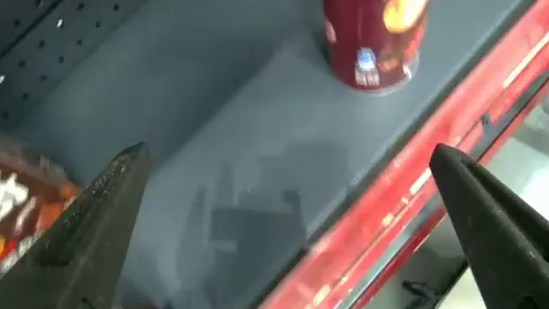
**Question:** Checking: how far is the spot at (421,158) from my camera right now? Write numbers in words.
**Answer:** Twenty-four centimetres

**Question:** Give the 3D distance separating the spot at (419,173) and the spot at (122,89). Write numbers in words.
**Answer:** Twenty-five centimetres

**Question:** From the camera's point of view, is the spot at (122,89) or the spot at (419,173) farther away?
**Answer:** The spot at (122,89)

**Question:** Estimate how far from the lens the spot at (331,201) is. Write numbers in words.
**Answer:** Twenty-four centimetres

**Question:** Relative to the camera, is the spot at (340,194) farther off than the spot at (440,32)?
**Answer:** No

